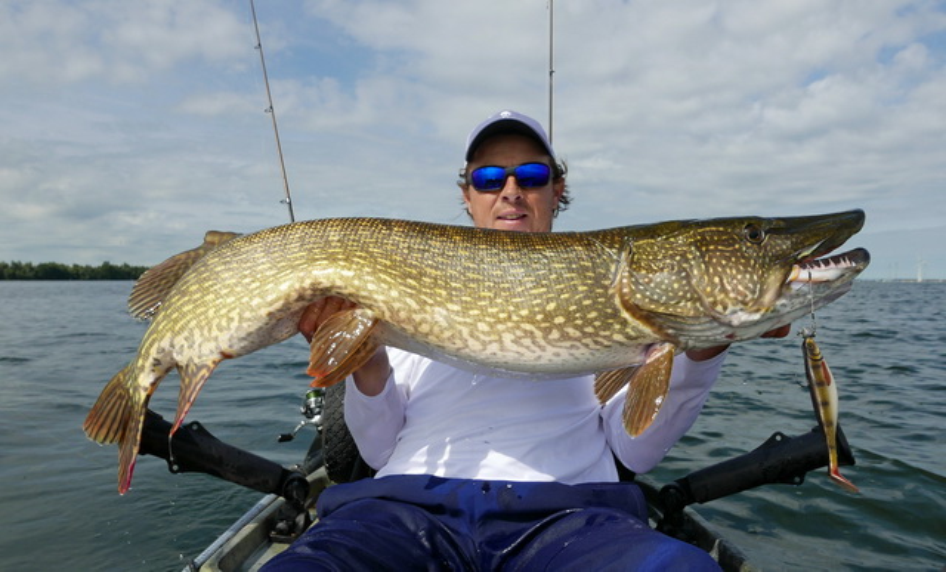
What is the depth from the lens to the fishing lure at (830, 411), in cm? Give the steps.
Opposite edges: (809, 333), (846, 489)
True size parallel to the image plane ≈ 18.2 cm
Apparent size = sqrt((846 - 809)^2 + (489 - 333)^2) = 160 px
Focal length ≈ 590 px
Depth = focal length * true size / apparent size = 590 * 18.2 / 160 = 67.1 cm
